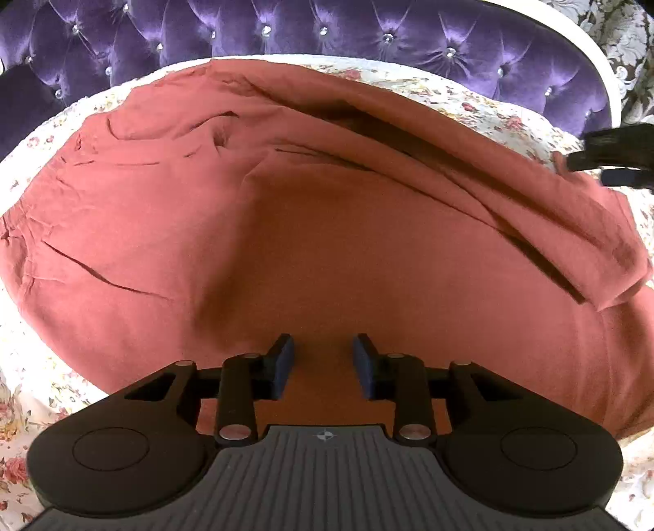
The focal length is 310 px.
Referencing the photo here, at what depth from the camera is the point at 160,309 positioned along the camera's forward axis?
0.15 m

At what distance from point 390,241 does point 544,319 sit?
0.394ft

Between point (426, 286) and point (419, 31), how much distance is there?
40.0 centimetres

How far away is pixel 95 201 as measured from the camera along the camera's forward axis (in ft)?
0.62

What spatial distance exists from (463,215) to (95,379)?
261 mm

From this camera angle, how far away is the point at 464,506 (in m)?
0.04

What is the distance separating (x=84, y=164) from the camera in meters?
0.21

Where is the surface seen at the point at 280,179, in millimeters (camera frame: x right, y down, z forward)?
(-31, -64, 197)

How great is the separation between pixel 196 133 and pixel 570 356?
32.3 centimetres

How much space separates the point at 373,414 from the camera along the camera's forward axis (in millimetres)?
136

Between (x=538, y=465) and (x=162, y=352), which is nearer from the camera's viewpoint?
(x=538, y=465)

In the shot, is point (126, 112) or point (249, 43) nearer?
point (126, 112)

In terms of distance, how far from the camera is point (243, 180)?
194 mm

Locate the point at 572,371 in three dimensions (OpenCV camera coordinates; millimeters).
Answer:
(164, 64, 149)

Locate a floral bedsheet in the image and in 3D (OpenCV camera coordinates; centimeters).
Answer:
(482, 102), at (21.7, -24.1, 33.5)

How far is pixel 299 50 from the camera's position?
14.95 inches

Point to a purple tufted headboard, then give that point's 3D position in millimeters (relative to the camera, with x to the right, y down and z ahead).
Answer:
(327, 32), at (1, -367, 355)

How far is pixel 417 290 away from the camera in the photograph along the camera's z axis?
17.1cm

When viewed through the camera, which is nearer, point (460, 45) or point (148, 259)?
point (148, 259)

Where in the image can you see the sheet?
(24, 413)
